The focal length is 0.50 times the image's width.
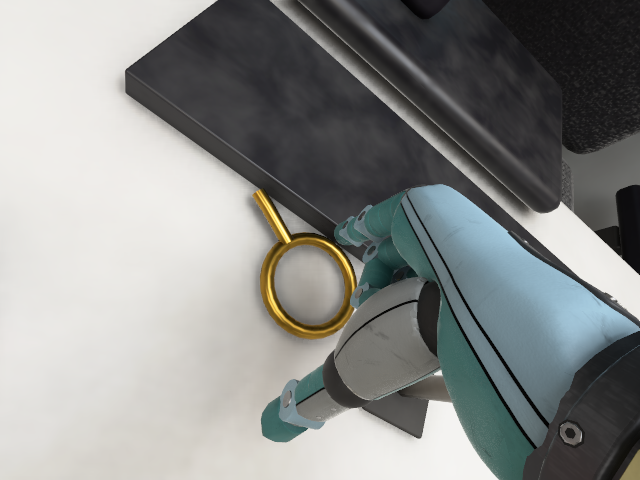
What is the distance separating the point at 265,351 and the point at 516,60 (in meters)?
0.49

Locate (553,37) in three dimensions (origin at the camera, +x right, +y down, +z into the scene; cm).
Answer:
(55.8, -48.4, 79.3)

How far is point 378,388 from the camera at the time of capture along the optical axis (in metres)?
0.11

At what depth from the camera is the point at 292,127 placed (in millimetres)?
253

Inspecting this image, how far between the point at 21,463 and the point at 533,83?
1.995 ft

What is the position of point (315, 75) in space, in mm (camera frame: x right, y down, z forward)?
(-4, -140, 282)

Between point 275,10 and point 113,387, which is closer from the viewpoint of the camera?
point 113,387

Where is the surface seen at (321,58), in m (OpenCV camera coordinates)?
(0.001, -0.160, 0.293)

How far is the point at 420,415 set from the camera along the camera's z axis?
24.6cm

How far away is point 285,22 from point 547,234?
40.3 cm

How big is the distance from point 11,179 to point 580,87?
1.13 m

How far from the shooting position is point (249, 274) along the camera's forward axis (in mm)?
224

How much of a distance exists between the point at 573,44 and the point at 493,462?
3.443ft

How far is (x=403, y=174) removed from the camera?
0.979 feet

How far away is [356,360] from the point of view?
0.350ft

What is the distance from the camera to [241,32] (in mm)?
257

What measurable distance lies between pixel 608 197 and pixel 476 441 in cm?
135.5

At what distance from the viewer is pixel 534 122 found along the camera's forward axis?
1.360 ft

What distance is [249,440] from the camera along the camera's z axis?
7.61 inches

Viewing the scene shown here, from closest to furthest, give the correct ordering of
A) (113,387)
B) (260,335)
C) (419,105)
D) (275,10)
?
(113,387)
(260,335)
(275,10)
(419,105)

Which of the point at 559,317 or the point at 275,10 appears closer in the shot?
the point at 559,317

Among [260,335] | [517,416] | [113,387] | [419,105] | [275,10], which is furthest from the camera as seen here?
[419,105]
